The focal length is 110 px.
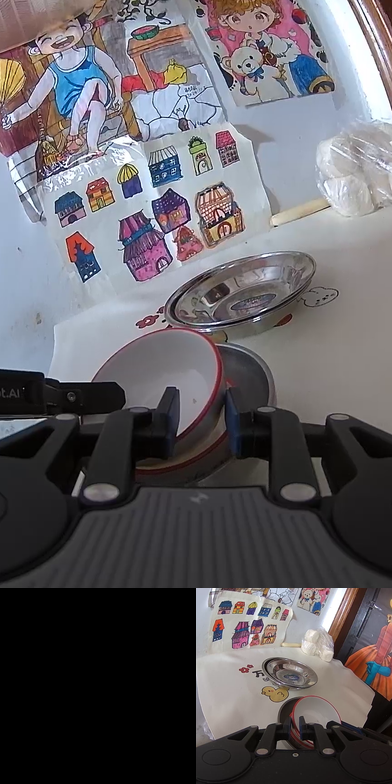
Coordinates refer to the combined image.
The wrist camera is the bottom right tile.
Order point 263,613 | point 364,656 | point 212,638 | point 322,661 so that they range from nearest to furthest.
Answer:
point 212,638 → point 263,613 → point 322,661 → point 364,656

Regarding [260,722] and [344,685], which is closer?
[260,722]

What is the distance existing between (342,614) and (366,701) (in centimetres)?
58.4

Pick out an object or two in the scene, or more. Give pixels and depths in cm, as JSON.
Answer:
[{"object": "cartoon duck", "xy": [278, 694], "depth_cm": 28.5}]

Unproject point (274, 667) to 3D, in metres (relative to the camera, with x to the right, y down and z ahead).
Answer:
(-0.061, -0.060, 0.349)

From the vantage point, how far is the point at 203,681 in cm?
22.5

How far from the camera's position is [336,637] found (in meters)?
0.701

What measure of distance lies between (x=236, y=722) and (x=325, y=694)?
276mm

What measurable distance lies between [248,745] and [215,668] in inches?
12.13

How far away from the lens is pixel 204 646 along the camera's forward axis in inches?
10.88

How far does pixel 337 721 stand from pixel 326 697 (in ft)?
0.583

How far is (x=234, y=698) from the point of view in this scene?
0.226 meters

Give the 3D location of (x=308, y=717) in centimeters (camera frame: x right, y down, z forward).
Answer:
(2.3, 5.2, 18.0)

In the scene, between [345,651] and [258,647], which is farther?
[345,651]

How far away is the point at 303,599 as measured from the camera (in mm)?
459

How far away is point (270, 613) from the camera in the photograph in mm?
400

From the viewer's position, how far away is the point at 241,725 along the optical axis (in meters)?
0.184

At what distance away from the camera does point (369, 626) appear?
685 mm
